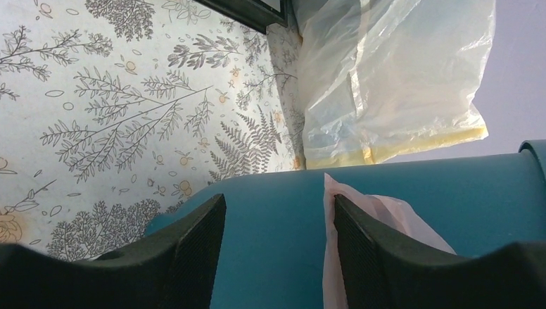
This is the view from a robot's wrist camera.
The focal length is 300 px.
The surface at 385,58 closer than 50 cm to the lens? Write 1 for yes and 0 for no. 1
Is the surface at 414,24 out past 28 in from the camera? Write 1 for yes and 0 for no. 0
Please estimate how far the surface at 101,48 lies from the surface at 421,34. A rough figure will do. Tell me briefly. The surface at 421,34 lies at a distance from the surface at 101,48 of about 36 cm.
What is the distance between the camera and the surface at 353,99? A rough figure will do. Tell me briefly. The surface at 353,99 lies at roughly 41 cm from the camera.
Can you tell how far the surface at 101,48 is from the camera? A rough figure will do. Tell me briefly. The distance between the lens and the surface at 101,48 is 24 cm.
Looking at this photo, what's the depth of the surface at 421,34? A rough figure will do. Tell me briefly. Seen from the camera, the surface at 421,34 lies at a depth of 38 cm.
